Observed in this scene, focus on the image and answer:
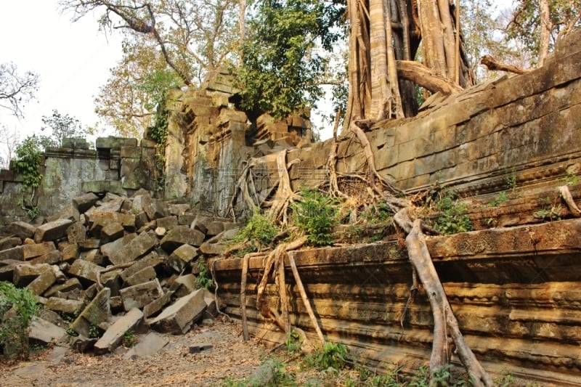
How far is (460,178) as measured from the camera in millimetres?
4691

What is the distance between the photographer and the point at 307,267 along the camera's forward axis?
15.8 ft

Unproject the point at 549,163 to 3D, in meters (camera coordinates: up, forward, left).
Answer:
(0.20, 3.92, -1.77)

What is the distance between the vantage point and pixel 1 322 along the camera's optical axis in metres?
6.01

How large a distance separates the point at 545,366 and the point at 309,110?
10372mm

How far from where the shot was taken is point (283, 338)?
17.0 feet

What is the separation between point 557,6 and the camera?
483 inches

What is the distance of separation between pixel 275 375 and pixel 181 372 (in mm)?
1386

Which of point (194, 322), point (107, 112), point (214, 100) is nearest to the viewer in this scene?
point (194, 322)

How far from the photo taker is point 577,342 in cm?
279

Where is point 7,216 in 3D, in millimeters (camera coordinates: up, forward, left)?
(-483, 11930, 5877)

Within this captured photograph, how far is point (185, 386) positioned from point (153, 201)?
538 cm

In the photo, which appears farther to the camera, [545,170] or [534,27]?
[534,27]

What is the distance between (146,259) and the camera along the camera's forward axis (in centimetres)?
770

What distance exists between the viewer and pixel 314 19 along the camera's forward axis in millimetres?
12062

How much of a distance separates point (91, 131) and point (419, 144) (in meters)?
20.7

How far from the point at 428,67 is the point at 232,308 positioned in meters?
4.24

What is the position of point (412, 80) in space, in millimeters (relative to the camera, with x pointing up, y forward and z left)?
(1527, 7789, -1660)

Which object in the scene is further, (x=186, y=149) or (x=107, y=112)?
(x=107, y=112)

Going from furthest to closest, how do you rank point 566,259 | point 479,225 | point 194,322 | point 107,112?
1. point 107,112
2. point 194,322
3. point 479,225
4. point 566,259

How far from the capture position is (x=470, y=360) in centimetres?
302

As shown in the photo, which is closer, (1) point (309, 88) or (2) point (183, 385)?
(2) point (183, 385)

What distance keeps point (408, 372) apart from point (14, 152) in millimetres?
11254
